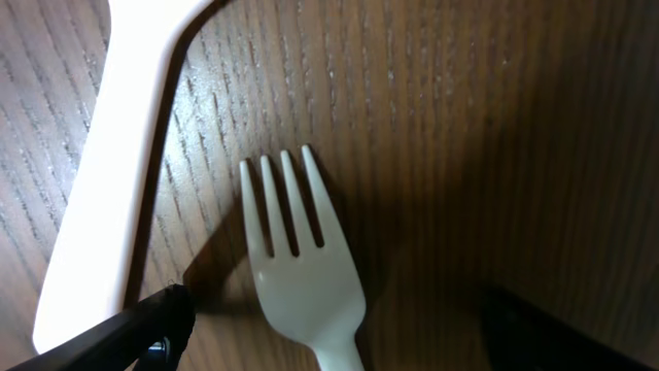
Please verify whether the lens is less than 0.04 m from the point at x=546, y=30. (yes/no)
No.

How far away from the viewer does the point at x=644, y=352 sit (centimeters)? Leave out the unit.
10.4

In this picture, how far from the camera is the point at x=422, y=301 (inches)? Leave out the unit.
3.9

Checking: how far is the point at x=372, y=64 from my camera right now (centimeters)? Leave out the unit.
7.5

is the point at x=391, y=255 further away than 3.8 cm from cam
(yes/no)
Yes.

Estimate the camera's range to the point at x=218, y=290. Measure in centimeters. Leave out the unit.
10.0

